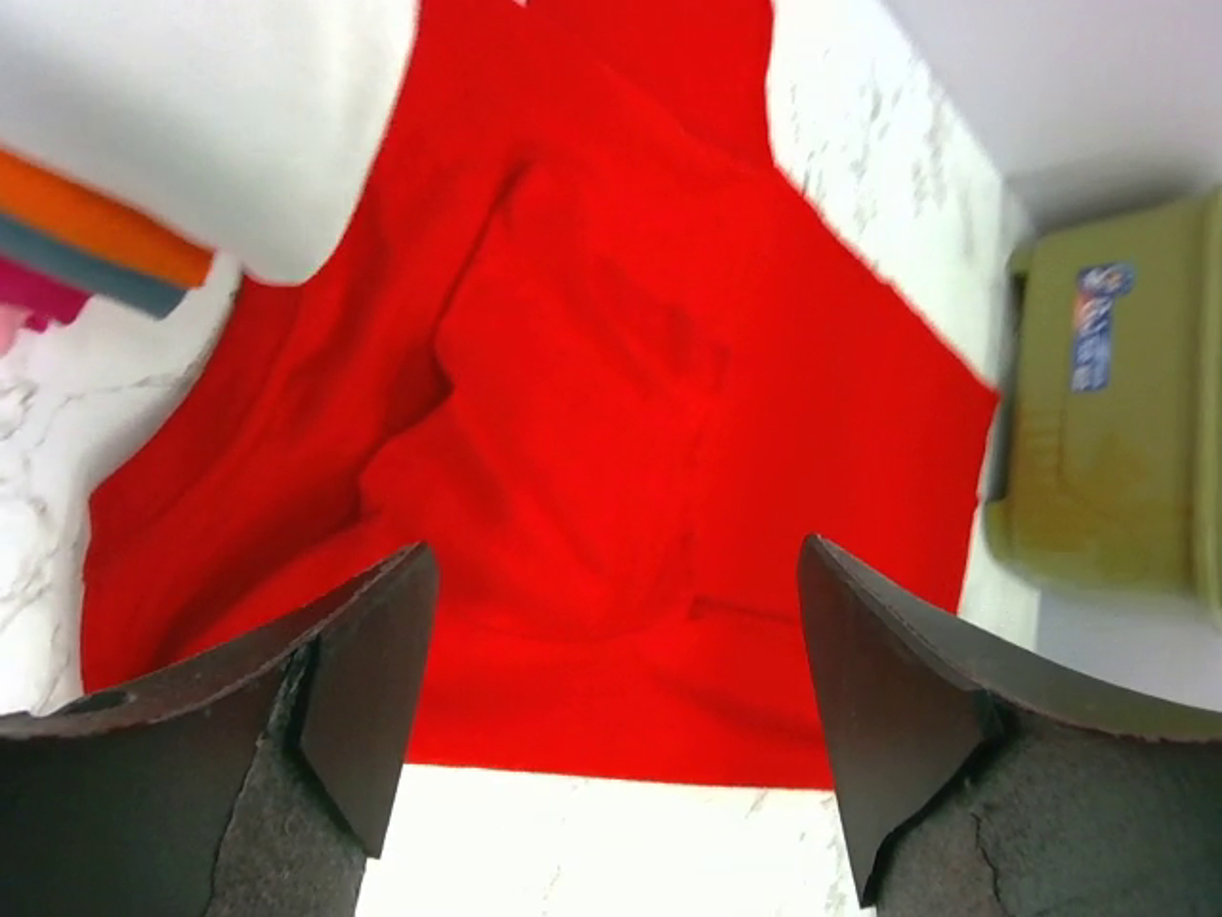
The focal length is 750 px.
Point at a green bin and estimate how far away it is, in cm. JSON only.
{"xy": [1110, 505], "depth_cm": 61.0}
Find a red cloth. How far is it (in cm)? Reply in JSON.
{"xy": [587, 358], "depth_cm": 35.3}
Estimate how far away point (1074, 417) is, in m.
0.647
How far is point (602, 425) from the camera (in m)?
0.360
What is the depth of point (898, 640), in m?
0.094
